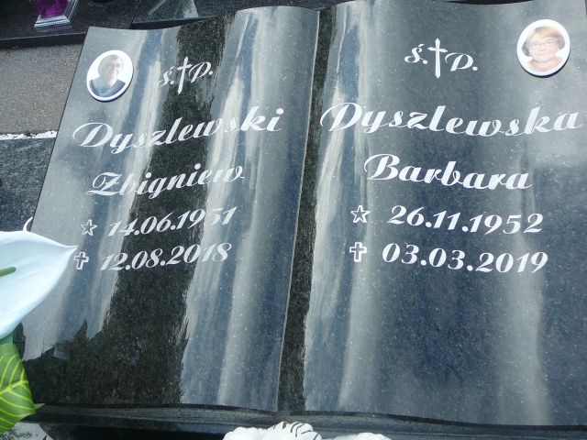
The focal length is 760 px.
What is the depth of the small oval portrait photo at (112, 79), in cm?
106.0
